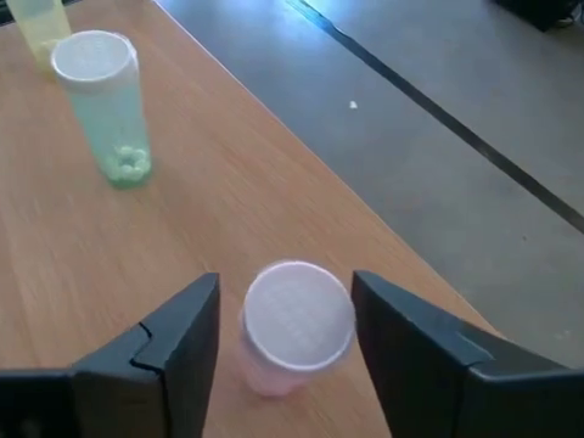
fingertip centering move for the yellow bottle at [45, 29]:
left: 115 millimetres and up: 76 millimetres
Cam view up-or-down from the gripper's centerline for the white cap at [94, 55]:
up
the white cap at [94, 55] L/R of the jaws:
left
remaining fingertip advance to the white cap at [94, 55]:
50 millimetres
